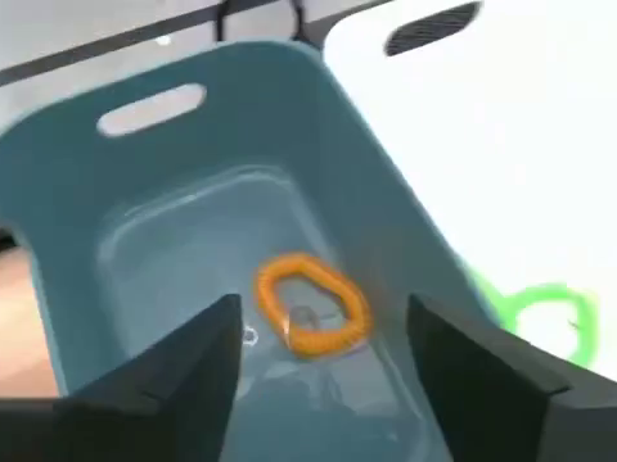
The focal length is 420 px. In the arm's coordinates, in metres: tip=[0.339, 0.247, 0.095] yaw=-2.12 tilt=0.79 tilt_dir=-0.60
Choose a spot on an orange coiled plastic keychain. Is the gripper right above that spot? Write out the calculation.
Orange coiled plastic keychain: at (310, 304)
Spot straight below the gripper: (295, 361)
Offset right in the image: about 0.009 m
Offset up in the image: about 0.026 m
Image right, in the arm's axes = (cos(yaw), sin(yaw)) = (cos(-2.12), sin(-2.12)) = (-0.522, -0.853)
Image up, in the arm's axes = (-sin(yaw), cos(yaw)) = (0.853, -0.522)
Move = offset right * image right + offset up * image up = 0.009 * (-0.522, -0.853) + 0.026 * (0.853, -0.522) = (0.017, -0.021) m
Goal = tip + move = (0.339, 0.247) + (0.017, -0.021) = (0.356, 0.226) m
Distance to move = sqrt(0.017^2 + (-0.021)^2) = 0.027 m
Lined up (within 0.02 m)? 0.027 >= 0.02, so no
